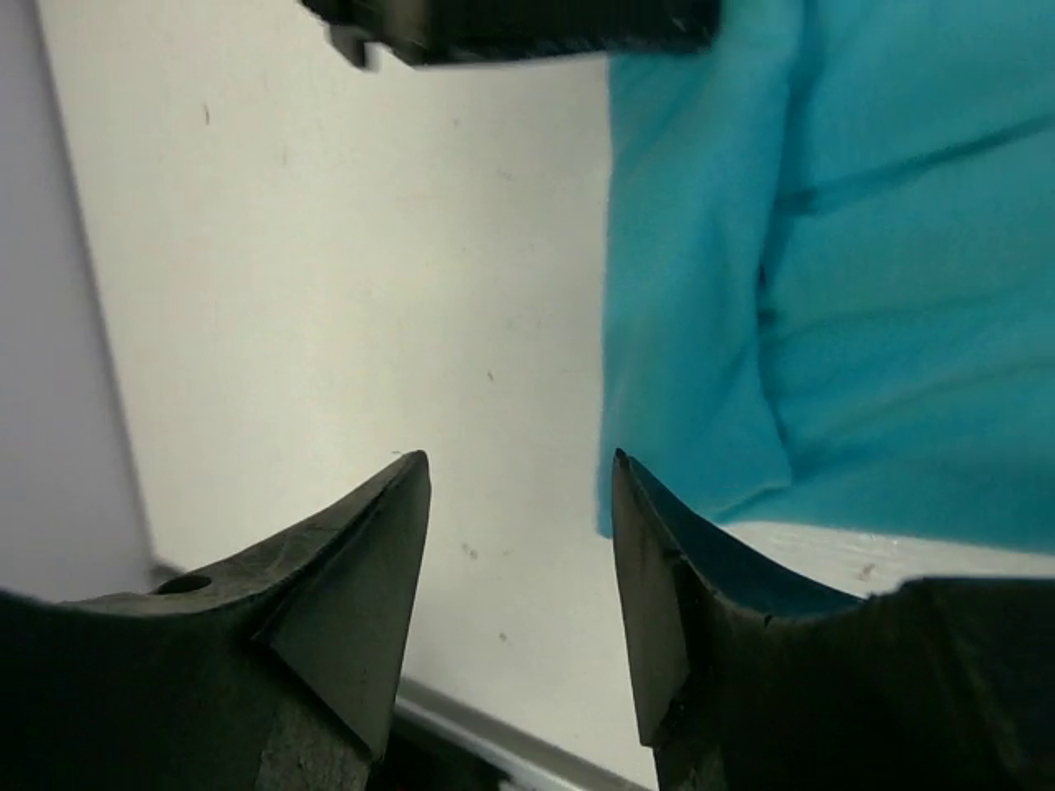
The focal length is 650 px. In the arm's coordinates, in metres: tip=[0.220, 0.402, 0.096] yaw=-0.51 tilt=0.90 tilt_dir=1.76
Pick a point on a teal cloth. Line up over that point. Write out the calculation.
Teal cloth: pixel (829, 289)
Going straight down, the gripper lands at: (660, 415)
Error right in the picture ≈ 0.042 m
Error up in the picture ≈ 0.040 m
Picture right, in the arm's axes = (cos(yaw), sin(yaw)) = (cos(-0.51), sin(-0.51)) = (0.873, -0.488)
Picture up, in the arm's axes = (-sin(yaw), cos(yaw)) = (0.488, 0.873)
Move = error right × picture right + error up × picture up = 0.042 × (0.873, -0.488) + 0.040 × (0.488, 0.873) = (0.056, 0.014) m
Goal = tip + move = (0.220, 0.402) + (0.056, 0.014) = (0.276, 0.416) m
Distance to move = √(0.056² + 0.014²) = 0.058 m
Already lined up (within 0.02 m)? 0.058 ≥ 0.02, so no
